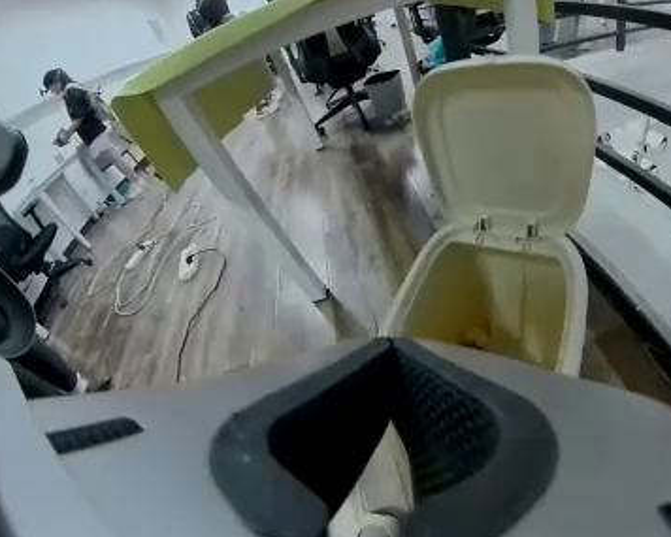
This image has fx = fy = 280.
Q1. Which of these is closer to the viewer: the spot at pixel (x=443, y=151) or the open bin at (x=506, y=292)?
A1. the spot at pixel (x=443, y=151)

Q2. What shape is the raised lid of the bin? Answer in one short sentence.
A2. The lid is a rectangle with rounded corners.

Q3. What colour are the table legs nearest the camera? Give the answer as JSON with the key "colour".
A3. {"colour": "white"}

Q4. Less than 22 inches from the camera: is that where the spot at pixel (x=402, y=172) is? (Y/N)
A4. N

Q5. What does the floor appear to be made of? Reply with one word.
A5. Wood

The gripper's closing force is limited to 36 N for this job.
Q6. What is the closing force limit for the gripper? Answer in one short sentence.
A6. The gripper's closing force is limited to 36 N.

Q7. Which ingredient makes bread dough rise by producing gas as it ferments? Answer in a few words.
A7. Yeast

